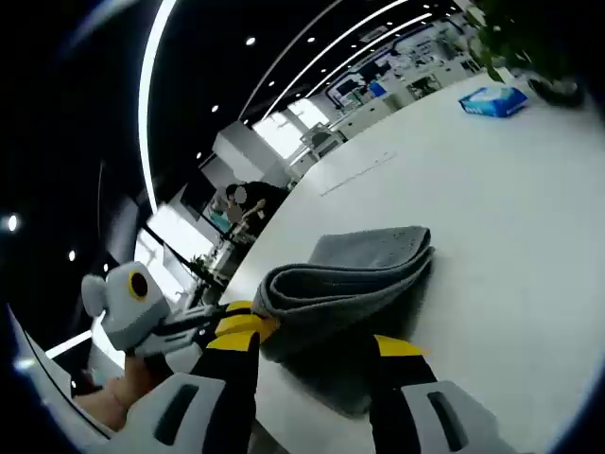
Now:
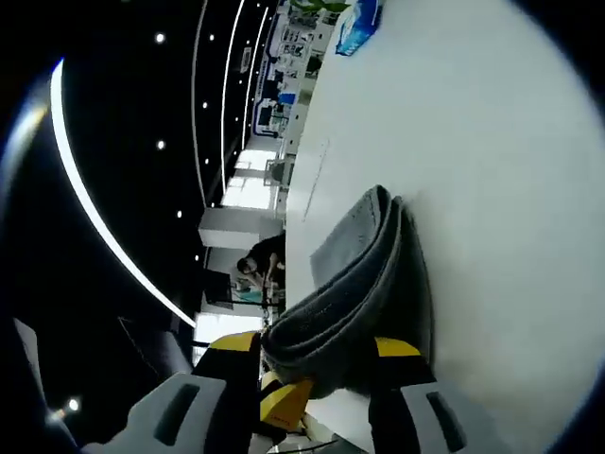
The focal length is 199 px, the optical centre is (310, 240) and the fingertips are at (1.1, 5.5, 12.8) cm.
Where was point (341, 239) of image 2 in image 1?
[372, 243]
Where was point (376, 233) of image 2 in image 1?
[407, 260]
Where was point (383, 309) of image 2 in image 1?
[373, 314]
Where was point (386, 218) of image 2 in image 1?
[418, 255]
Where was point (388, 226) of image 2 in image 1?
[415, 262]
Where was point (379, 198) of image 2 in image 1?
[423, 238]
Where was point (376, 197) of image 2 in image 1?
[422, 236]
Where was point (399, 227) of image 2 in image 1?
[421, 268]
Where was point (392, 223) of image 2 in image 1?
[419, 262]
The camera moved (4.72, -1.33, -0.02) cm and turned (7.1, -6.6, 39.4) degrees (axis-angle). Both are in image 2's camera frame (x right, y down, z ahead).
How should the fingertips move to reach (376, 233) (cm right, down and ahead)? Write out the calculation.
Same point in image 1: (407, 260)
Lens distortion: too large to triangulate
Depth ≈ 13.9 cm
Right of the camera ≈ 4.8 cm
Down from the camera ≈ -0.5 cm
From the fingertips = (right, down, depth) − fingertips = (4.8, -0.5, 13.9) − (1.1, 5.5, 12.8) = (3.7, -6.0, 1.1) cm
Between the fingers? no
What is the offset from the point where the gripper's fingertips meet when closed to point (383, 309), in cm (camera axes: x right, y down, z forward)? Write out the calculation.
Same point in image 1: (373, 314)
Lens distortion: too large to triangulate
Depth ≈ 12.6 cm
Right of the camera ≈ 5.1 cm
Down from the camera ≈ 4.8 cm
From the fingertips = (right, down, depth) − fingertips = (5.1, 4.8, 12.6) − (1.1, 5.5, 12.8) = (4.0, -0.7, -0.2) cm
Between the fingers? maybe
